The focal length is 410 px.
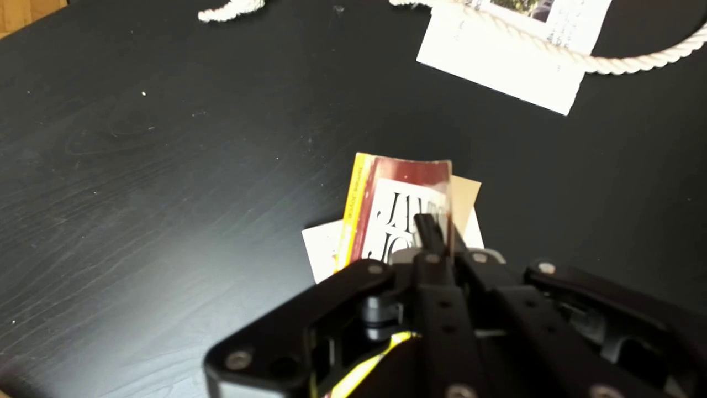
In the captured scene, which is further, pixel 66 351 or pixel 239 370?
pixel 66 351

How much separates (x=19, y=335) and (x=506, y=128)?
425mm

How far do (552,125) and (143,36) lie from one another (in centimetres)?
32.9

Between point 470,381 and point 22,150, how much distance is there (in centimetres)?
38.1

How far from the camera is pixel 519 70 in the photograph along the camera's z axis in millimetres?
323

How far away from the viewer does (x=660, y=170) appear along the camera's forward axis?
32.9cm

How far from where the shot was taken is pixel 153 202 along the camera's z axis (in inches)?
12.66

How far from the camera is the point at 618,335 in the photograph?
0.10m

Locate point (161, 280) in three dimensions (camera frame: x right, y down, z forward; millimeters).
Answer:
(-156, 64, 325)

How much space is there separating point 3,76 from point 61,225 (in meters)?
0.12

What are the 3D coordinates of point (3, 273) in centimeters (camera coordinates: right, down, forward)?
(-28.1, 5.8, 32.3)

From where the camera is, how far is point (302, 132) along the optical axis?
32.1cm

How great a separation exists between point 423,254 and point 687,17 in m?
0.35

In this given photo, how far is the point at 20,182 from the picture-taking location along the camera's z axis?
0.32m

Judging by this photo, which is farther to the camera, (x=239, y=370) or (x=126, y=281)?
(x=126, y=281)

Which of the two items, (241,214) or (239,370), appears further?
(241,214)

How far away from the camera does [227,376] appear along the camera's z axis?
0.08m

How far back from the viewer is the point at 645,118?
0.33 meters

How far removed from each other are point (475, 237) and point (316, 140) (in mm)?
150

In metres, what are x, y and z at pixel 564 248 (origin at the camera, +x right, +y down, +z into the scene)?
(0.170, 0.039, 0.329)

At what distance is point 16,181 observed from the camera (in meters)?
0.32
